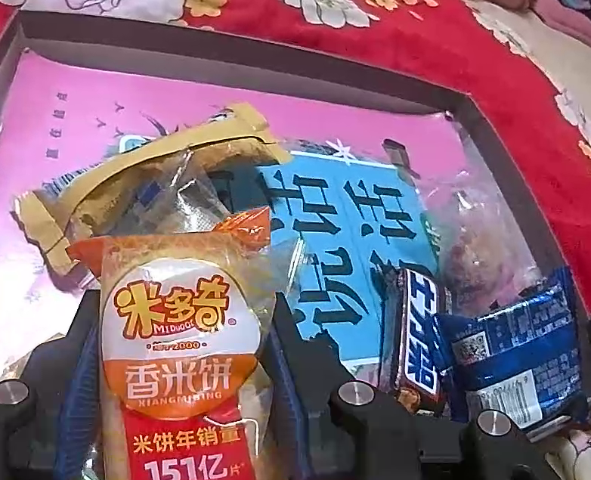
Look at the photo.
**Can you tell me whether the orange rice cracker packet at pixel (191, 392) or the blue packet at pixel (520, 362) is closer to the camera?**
The orange rice cracker packet is the nearer one.

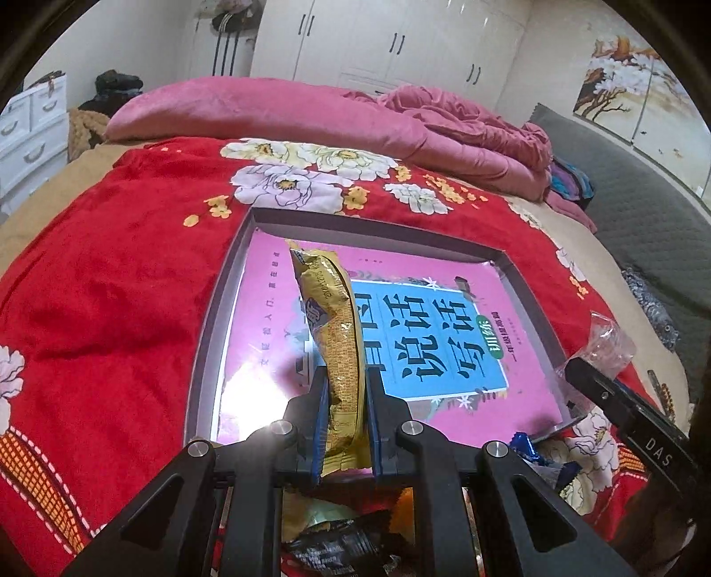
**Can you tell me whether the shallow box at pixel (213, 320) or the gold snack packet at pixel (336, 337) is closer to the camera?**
The gold snack packet is the nearer one.

